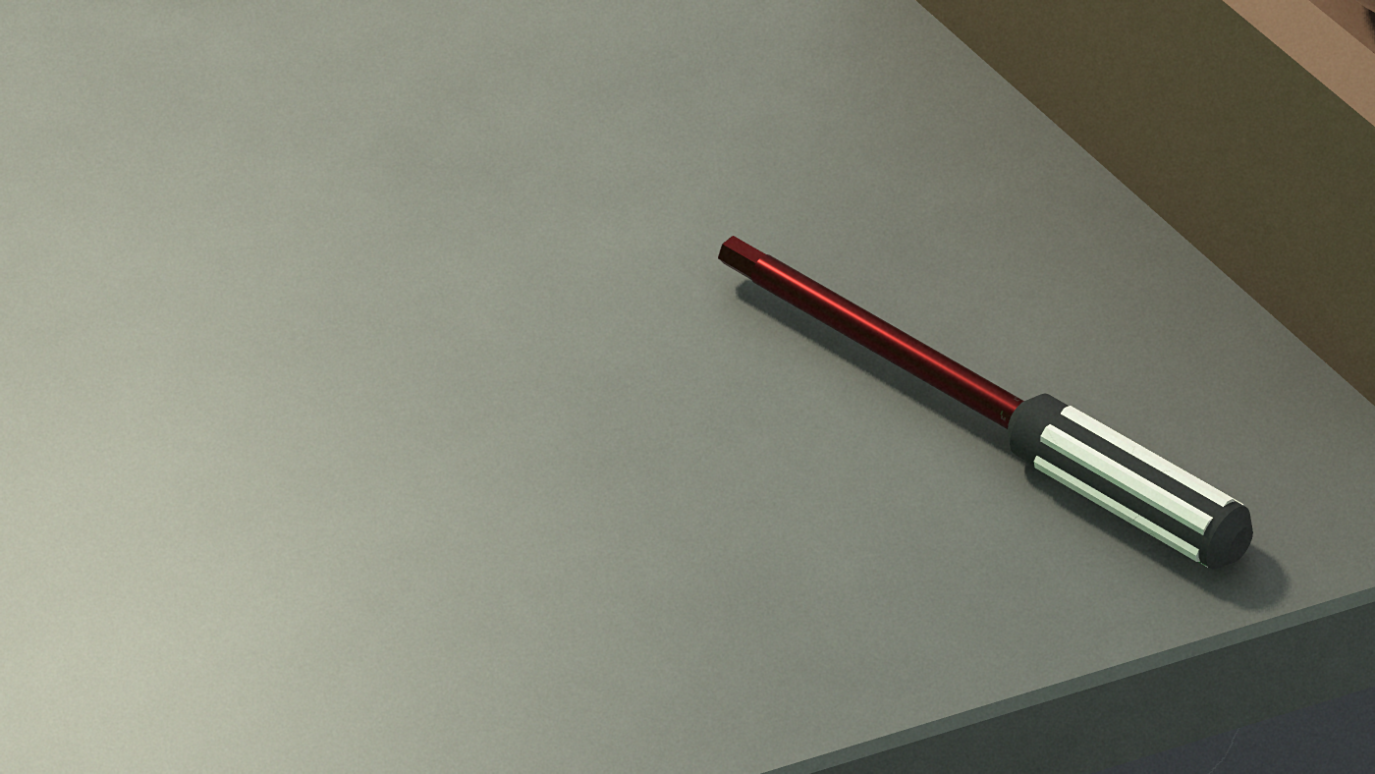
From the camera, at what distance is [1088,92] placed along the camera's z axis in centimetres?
104.7

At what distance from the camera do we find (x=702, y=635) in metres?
0.967

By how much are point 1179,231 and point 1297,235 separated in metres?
0.049

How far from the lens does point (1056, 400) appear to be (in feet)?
3.244

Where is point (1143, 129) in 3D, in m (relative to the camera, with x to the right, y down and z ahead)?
(0.097, -0.055, 1.033)

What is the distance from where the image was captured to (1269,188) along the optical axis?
0.997 meters

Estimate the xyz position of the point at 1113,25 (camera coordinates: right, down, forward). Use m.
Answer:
(0.090, -0.077, 1.024)

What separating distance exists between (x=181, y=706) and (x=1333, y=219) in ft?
0.827

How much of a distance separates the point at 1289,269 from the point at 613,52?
0.175 meters

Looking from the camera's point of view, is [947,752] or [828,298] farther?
[828,298]

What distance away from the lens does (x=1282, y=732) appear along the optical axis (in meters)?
1.770

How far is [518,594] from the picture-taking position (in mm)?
979

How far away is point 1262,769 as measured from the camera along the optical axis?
175.8 centimetres

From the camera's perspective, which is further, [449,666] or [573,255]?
[573,255]

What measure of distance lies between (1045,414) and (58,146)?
0.243m

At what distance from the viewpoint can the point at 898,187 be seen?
3.466 feet
